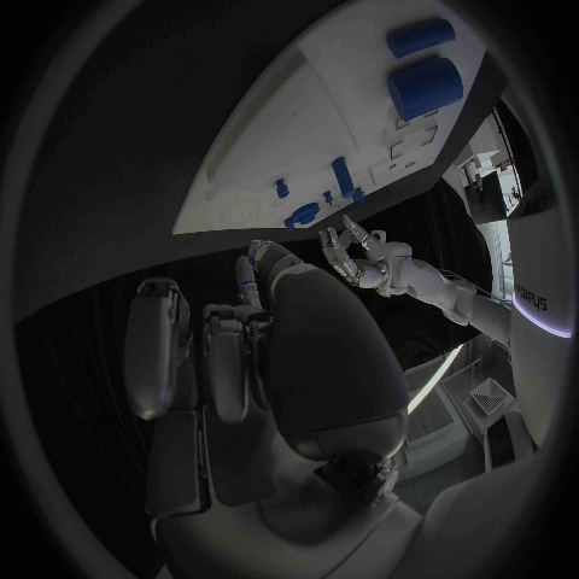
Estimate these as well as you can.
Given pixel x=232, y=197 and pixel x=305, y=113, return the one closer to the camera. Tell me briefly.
Closer: pixel x=305, y=113
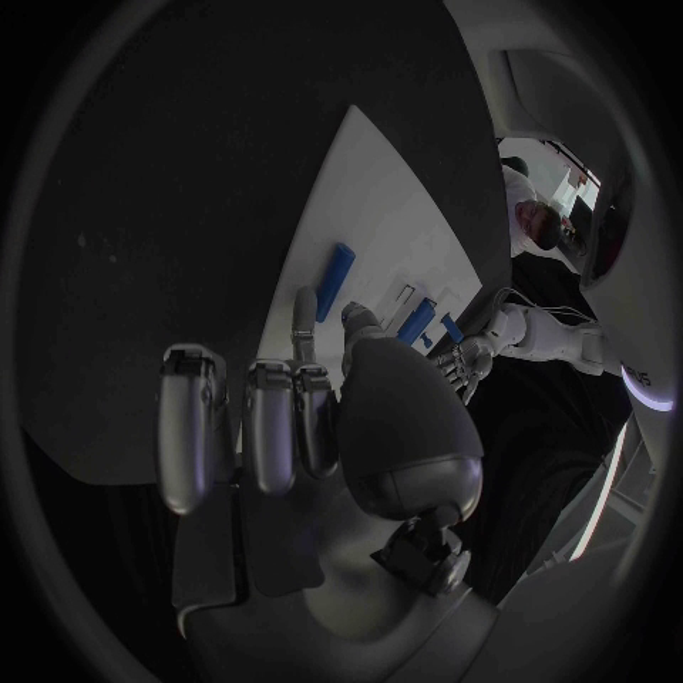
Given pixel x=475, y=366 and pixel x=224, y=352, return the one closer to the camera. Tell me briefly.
Closer: pixel x=224, y=352
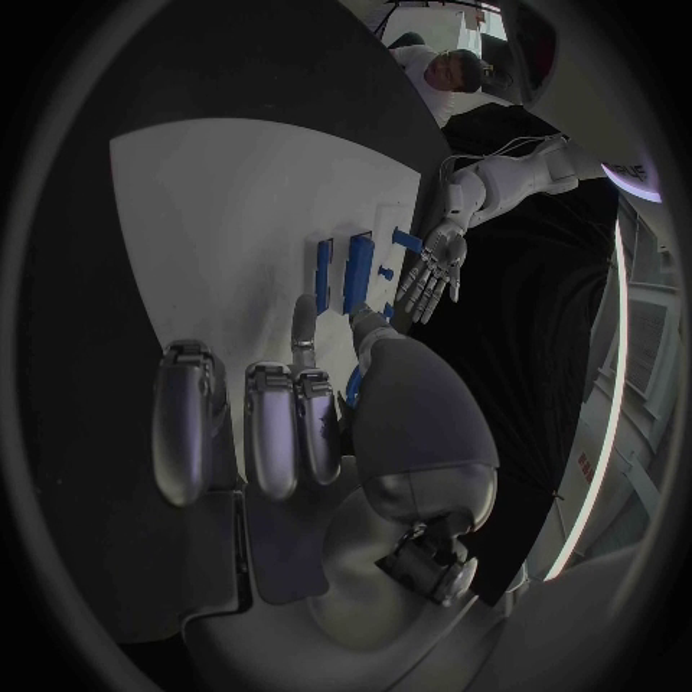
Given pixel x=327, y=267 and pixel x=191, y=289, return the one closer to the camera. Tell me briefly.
Closer: pixel x=191, y=289
